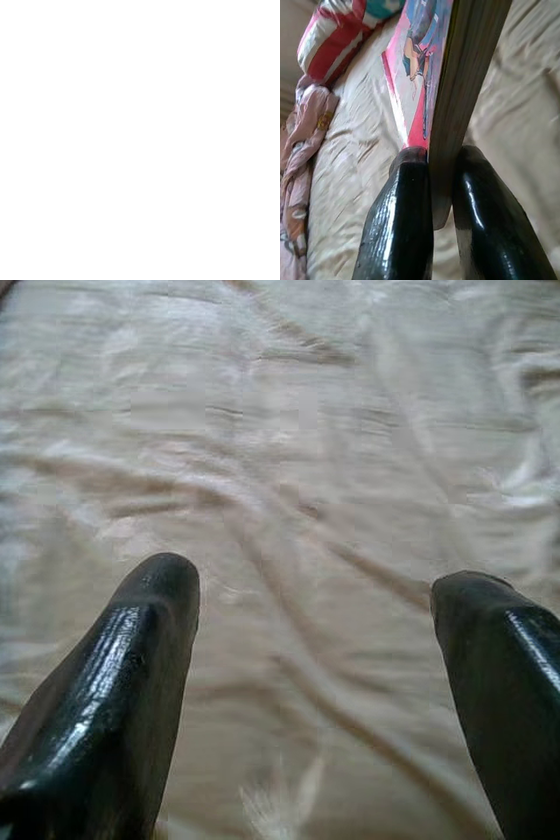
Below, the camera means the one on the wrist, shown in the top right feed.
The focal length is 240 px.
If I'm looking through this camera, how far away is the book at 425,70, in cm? 12.0
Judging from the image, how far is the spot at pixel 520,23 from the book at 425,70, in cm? 31.2
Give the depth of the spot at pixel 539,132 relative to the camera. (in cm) 25.6
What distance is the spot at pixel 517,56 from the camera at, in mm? 329
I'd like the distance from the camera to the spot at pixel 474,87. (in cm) 6.3
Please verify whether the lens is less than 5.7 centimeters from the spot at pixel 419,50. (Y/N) N
